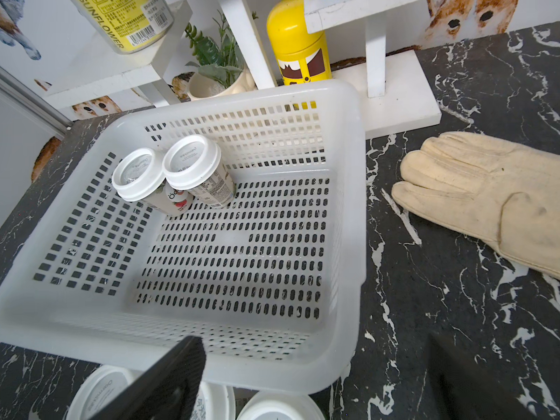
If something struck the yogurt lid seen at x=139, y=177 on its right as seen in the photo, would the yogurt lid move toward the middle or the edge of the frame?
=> the edge
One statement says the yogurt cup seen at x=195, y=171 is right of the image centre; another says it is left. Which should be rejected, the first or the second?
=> the first
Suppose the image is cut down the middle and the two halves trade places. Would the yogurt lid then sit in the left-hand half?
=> no
